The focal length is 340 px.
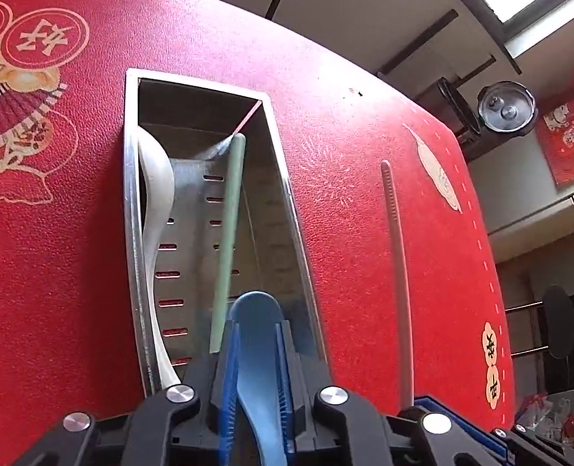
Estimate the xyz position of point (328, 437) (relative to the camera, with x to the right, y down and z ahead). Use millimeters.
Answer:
(11, 48, 69)

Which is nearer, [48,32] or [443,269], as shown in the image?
[48,32]

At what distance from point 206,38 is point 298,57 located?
11.1 centimetres

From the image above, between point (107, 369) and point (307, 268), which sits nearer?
point (107, 369)

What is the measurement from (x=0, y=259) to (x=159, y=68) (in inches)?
7.05

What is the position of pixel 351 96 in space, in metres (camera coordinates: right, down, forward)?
(0.077, -0.159, 0.370)

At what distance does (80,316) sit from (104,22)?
23.4cm

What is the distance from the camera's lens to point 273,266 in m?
0.198

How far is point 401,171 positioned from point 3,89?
1.260ft

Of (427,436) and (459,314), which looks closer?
(427,436)

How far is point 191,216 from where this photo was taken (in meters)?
0.198

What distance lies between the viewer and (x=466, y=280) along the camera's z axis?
0.380 m

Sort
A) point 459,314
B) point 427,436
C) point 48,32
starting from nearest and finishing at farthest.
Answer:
point 427,436 < point 48,32 < point 459,314

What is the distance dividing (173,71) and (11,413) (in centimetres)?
25.2

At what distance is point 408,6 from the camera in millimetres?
964

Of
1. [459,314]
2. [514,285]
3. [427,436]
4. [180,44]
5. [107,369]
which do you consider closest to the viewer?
[427,436]

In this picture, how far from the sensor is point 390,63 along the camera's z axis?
1.228 metres

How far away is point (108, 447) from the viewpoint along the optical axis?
6.0cm

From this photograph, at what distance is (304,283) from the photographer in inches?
6.99

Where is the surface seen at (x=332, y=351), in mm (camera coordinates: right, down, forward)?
(33, 81, 223)

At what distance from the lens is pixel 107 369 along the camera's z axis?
0.457 ft

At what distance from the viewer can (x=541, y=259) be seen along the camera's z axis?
1.676 metres

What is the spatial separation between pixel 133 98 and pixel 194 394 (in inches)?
5.88
